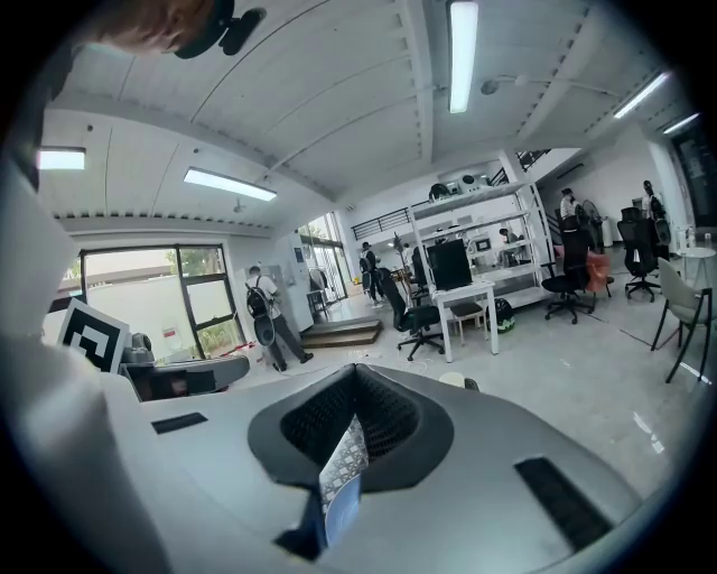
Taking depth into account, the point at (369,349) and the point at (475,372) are 1.50 m apart.
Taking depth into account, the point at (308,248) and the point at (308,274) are 0.94 m apart.
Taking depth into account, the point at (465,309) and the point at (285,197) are 3.22 m apart.
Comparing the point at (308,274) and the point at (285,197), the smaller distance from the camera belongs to the point at (285,197).
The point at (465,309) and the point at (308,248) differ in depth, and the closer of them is the point at (465,309).
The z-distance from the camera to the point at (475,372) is 1.25 m.
